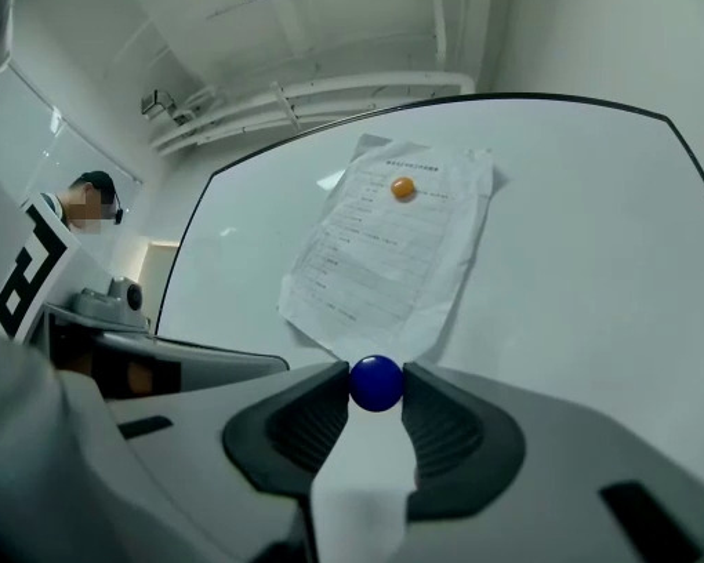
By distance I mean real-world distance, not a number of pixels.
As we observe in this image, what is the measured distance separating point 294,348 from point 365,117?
41.1 centimetres

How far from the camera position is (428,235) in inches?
8.45

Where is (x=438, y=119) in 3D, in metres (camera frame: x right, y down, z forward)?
(0.131, -0.253, 0.253)

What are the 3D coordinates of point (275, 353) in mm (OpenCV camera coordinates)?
(-102, 96, 266)

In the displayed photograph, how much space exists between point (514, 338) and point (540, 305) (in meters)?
0.04

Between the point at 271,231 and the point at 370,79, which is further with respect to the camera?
the point at 370,79

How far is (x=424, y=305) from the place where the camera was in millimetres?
197

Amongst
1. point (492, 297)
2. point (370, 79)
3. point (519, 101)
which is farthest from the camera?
point (370, 79)

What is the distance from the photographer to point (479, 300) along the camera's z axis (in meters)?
0.18

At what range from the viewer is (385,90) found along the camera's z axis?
1.15 meters

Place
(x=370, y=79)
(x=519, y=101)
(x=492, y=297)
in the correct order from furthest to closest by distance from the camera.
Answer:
(x=370, y=79), (x=519, y=101), (x=492, y=297)

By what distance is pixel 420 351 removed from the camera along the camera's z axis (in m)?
0.18

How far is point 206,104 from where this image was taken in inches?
59.64

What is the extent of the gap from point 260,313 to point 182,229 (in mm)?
2067

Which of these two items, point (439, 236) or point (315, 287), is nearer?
point (439, 236)

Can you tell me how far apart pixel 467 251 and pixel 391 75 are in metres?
1.51

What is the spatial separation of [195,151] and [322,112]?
2.15 meters

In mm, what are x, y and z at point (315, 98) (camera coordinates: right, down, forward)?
(-314, -1385, 1259)

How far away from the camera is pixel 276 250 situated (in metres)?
0.32

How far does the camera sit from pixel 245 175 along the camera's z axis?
45.8cm

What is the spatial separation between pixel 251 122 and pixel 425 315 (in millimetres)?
2097

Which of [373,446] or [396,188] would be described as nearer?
[373,446]

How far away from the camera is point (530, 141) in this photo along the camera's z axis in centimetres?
18.0
